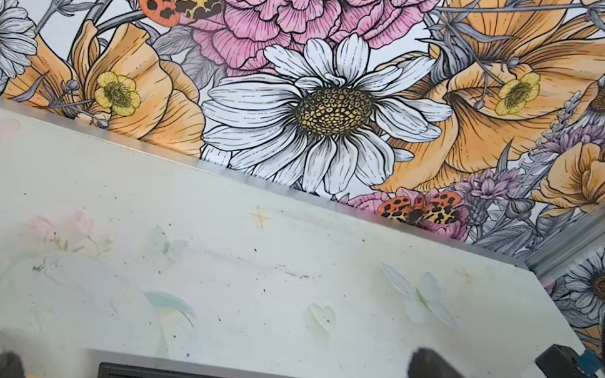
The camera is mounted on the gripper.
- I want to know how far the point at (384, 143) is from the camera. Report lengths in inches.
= 25.8
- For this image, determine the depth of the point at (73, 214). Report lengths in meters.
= 0.403
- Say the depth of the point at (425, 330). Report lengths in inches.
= 23.9
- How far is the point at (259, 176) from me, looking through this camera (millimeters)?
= 647
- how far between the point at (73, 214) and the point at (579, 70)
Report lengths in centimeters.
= 67.0
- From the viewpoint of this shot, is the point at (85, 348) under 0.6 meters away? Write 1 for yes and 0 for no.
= 1
